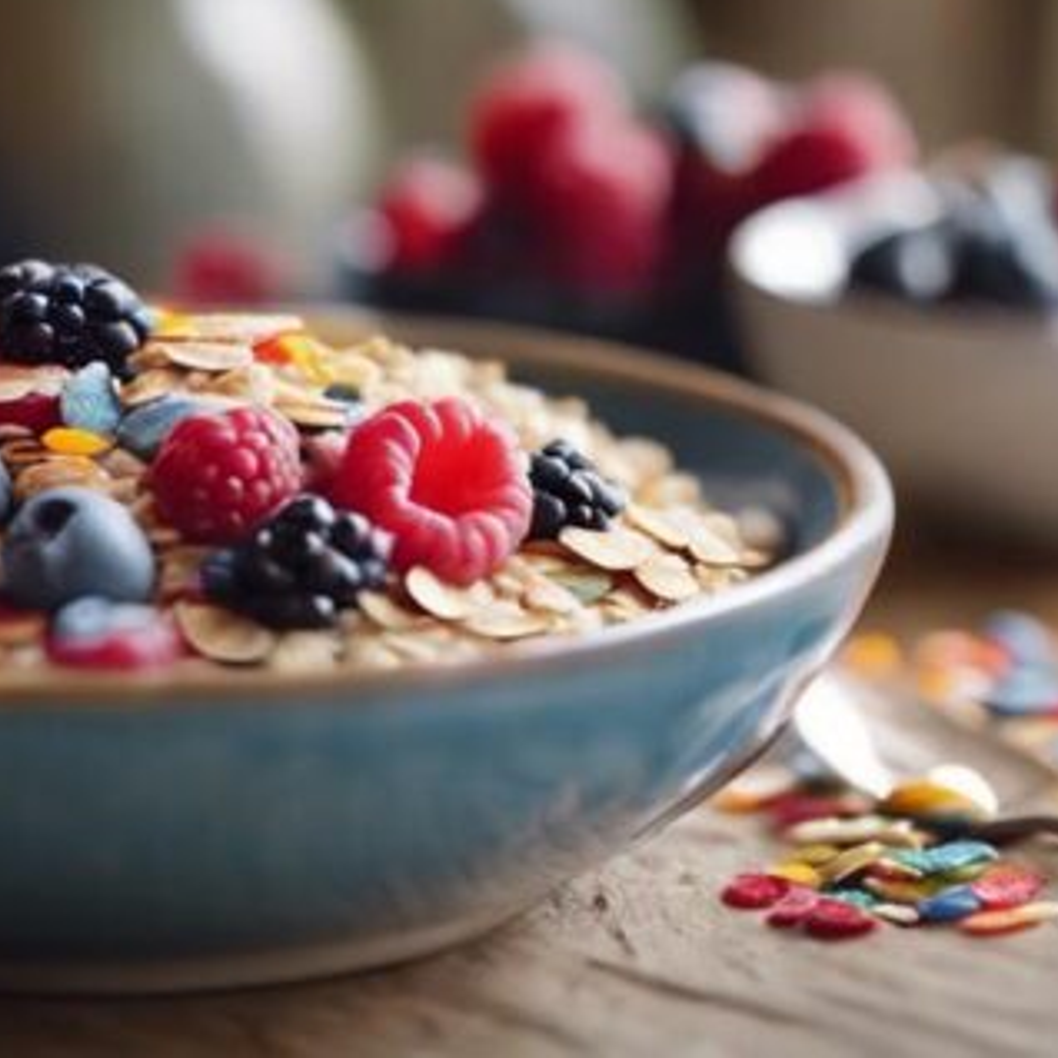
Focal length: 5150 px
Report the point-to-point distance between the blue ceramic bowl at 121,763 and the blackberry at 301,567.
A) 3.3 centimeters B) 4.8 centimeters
A
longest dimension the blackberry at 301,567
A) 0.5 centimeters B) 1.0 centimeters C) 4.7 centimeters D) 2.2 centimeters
D
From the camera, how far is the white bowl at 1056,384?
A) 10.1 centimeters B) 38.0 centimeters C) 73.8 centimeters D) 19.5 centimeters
C
